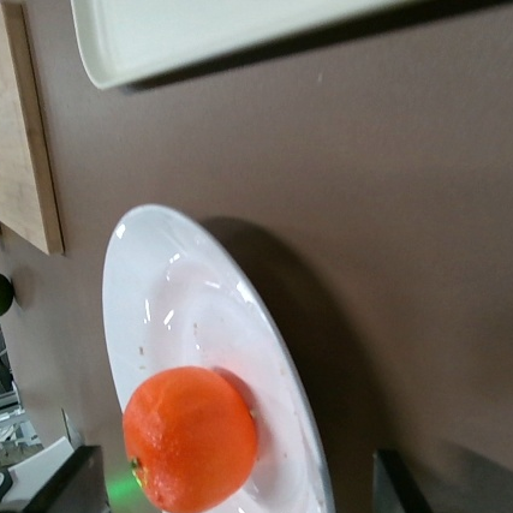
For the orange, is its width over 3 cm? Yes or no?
yes
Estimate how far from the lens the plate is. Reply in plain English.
The camera is separated from the plate by 22.3 cm.
